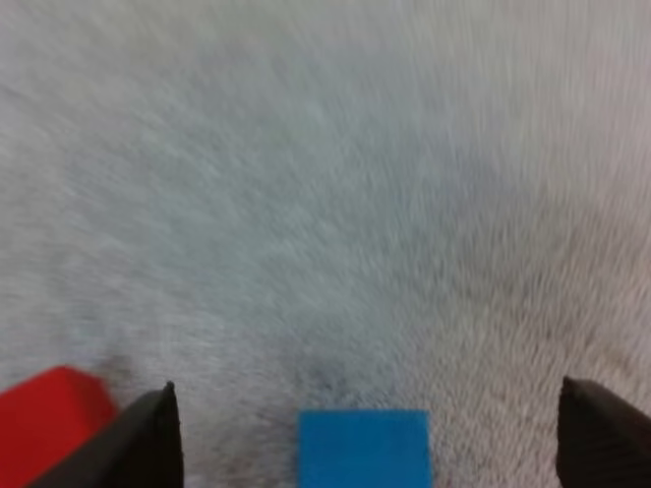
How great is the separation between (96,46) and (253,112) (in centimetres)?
7.2

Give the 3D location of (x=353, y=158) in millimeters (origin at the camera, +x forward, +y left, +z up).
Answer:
(251, -8, 39)

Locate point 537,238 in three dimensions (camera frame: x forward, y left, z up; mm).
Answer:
(245, -81, 6)

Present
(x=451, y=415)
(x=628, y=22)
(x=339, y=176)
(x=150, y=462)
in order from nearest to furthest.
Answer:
1. (x=150, y=462)
2. (x=451, y=415)
3. (x=339, y=176)
4. (x=628, y=22)

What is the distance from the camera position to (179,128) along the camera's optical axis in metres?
0.252

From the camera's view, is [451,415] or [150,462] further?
[451,415]

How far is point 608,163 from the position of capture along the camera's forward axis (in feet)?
0.839

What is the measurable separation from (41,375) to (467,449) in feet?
0.469

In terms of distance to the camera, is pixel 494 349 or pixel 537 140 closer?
pixel 494 349

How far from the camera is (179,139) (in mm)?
250

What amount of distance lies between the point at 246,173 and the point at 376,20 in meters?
0.090

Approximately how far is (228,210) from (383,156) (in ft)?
0.219

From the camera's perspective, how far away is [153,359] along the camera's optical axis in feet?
0.739

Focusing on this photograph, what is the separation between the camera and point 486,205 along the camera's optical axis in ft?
0.814

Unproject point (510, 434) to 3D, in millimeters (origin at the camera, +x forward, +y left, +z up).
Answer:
(224, -64, -65)

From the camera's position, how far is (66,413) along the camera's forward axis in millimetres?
182

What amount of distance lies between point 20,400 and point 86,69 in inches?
5.55

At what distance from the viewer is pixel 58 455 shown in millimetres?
179

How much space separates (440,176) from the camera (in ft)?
0.823

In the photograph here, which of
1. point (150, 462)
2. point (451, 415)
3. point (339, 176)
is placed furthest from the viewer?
point (339, 176)

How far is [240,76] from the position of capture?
260 mm

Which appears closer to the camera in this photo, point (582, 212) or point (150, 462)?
point (150, 462)

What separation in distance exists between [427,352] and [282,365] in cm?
5.4
